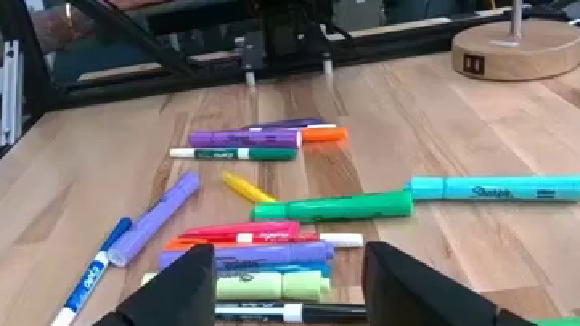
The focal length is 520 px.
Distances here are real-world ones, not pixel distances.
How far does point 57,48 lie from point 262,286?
593 millimetres

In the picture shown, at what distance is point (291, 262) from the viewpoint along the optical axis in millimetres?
345

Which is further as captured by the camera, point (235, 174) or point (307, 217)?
point (235, 174)

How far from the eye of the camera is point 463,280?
32.2cm

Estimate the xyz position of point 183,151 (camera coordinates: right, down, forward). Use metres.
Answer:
(-0.109, -0.011, 0.531)

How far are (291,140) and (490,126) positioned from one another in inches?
7.34

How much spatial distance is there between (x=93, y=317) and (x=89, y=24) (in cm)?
54.1

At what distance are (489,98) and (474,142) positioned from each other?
0.353ft

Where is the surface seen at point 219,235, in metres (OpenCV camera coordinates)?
(-0.052, 0.053, 0.381)

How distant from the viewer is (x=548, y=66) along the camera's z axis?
0.596m

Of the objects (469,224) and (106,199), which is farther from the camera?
(106,199)

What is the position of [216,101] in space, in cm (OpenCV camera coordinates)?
(-9.5, -7.8, 66.8)

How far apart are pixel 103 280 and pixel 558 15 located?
0.688 meters

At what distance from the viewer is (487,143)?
480 mm

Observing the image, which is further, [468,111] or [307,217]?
[468,111]

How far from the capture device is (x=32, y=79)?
0.710 meters

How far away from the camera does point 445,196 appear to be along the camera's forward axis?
398 mm

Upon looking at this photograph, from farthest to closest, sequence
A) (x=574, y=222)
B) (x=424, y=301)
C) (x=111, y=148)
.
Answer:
(x=111, y=148) > (x=574, y=222) > (x=424, y=301)

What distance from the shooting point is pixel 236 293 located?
1.059 feet

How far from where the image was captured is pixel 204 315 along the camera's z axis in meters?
0.087

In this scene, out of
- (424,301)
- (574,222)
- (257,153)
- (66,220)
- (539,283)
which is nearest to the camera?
(424,301)

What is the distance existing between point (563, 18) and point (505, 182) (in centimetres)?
45.4

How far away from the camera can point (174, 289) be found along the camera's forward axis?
0.081 m
